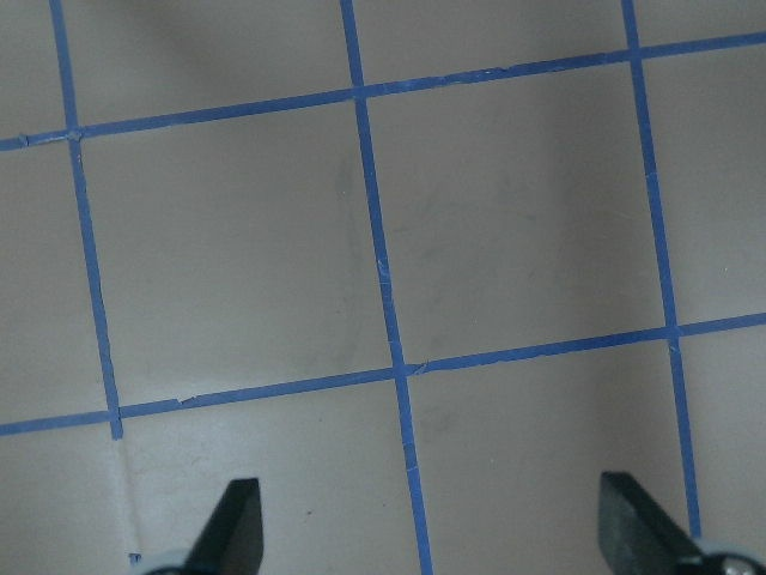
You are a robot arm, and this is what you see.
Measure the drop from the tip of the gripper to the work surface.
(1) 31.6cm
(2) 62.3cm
(1)
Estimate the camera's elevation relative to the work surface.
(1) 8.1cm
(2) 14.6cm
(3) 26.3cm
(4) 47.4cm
(4)
